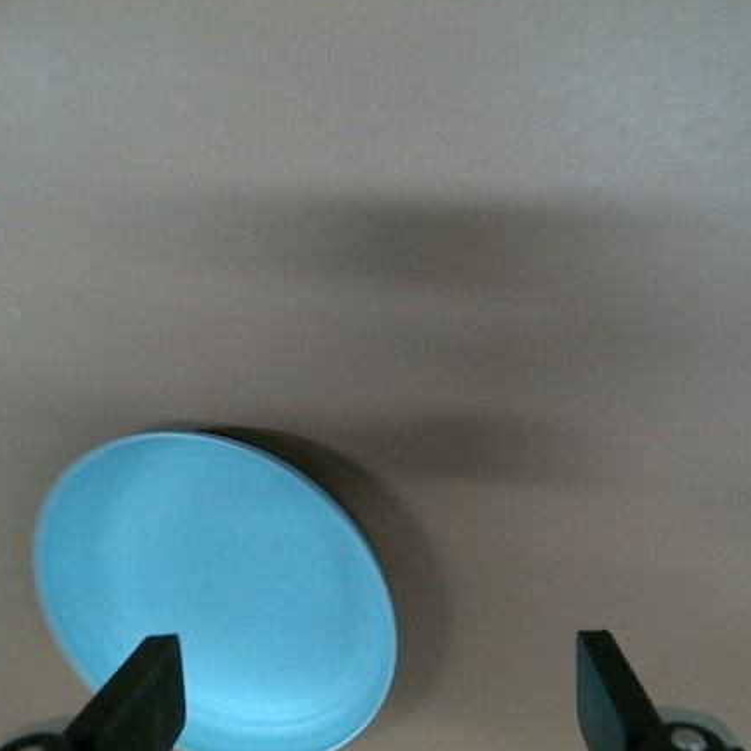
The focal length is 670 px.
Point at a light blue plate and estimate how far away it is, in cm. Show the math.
Position in the image: (186, 533)
Edge pixels: (58, 483), (378, 708)
Apparent span = √((378 - 58)² + (708 - 483)²) = 391 px
True span ≈ 20.4 cm
Distance = focal length · true span / apparent span = 670 · 20.4 / 391 = 35.0 cm
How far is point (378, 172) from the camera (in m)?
0.284
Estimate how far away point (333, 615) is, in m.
0.354
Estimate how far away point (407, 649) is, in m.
0.357
